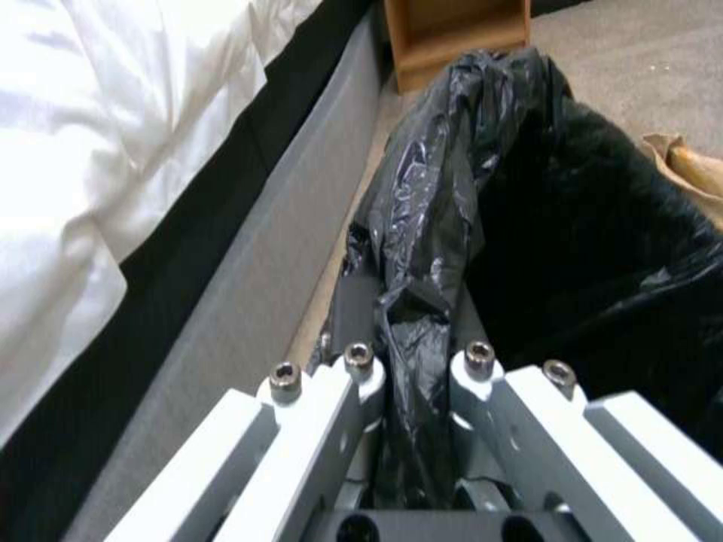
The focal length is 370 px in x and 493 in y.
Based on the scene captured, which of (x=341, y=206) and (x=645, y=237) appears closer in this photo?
(x=645, y=237)

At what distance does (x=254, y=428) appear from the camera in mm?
78

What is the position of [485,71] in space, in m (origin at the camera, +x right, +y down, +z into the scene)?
(0.044, -0.053, 0.130)

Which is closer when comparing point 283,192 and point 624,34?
point 283,192

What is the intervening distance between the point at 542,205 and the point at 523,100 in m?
0.047

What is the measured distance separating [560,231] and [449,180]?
3.77 inches

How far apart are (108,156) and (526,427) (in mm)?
363

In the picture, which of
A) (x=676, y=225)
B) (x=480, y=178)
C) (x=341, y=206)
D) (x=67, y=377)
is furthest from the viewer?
(x=341, y=206)

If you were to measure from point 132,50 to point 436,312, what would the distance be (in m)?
0.378

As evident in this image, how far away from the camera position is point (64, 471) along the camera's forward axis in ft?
1.037

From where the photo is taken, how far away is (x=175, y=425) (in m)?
0.421

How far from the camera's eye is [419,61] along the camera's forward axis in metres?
1.159

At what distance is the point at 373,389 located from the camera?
89 millimetres

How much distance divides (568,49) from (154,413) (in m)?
1.224

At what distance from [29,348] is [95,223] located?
8.6 centimetres

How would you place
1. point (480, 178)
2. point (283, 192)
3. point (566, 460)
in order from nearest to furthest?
point (566, 460), point (480, 178), point (283, 192)

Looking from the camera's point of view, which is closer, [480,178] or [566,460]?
[566,460]

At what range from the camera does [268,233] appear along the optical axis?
59.5cm

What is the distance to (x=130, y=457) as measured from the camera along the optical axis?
0.369 m

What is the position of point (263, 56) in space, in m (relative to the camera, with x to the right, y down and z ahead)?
(-0.150, -0.247, 0.563)

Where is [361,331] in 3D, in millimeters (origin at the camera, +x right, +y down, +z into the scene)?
(0, 13, 101)

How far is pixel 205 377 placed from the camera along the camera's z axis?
0.464 m

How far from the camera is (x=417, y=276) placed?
100 millimetres
